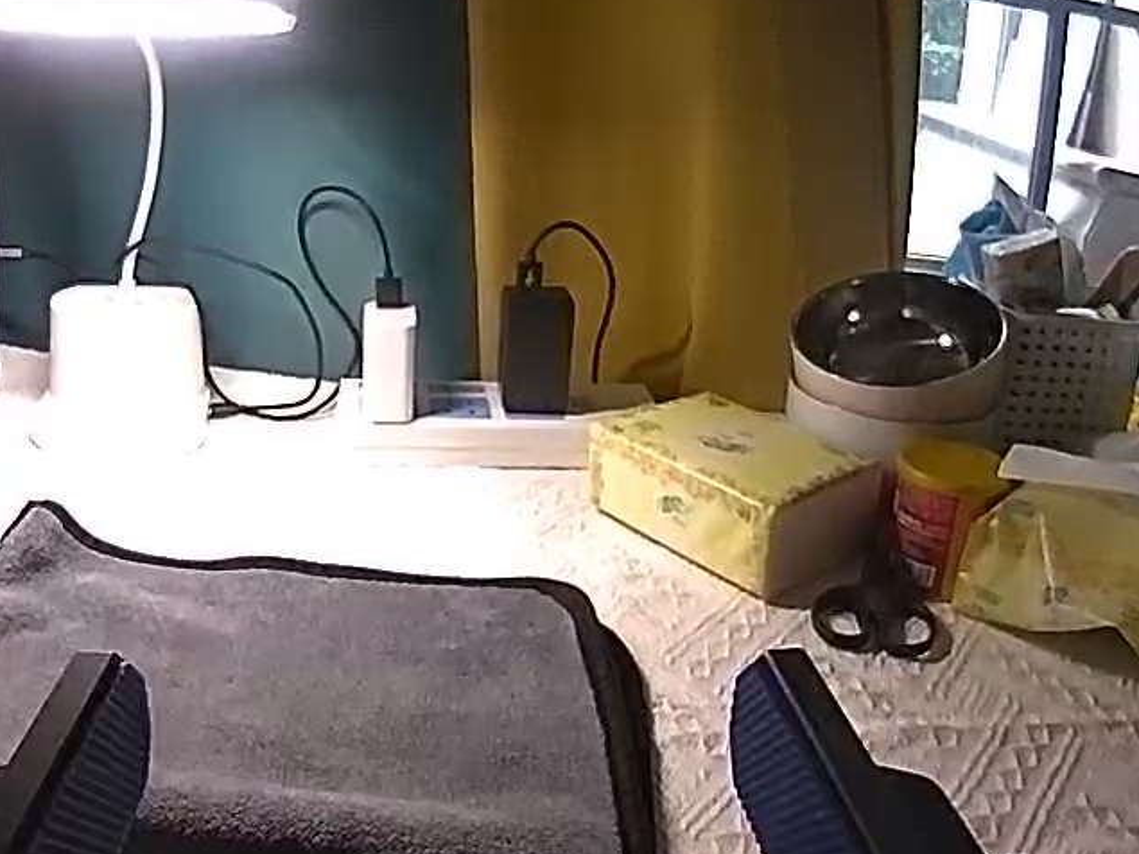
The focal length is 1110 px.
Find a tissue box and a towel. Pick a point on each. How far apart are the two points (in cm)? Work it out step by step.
Tissue box: at (738, 490), depth ≈ 49.3 cm
Towel: at (359, 734), depth ≈ 37.8 cm
Gap in the image plane ≈ 18.1 cm
Depth gap = 49.3 − 37.8 = 11.5 cm
Straight-line distance = √(gap in the image plane² + depth gap²) = √(18.1² + 11.5²) = 21.4 cm
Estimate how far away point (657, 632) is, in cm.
47.0
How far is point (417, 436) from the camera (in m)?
0.622
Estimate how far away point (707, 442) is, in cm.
53.9
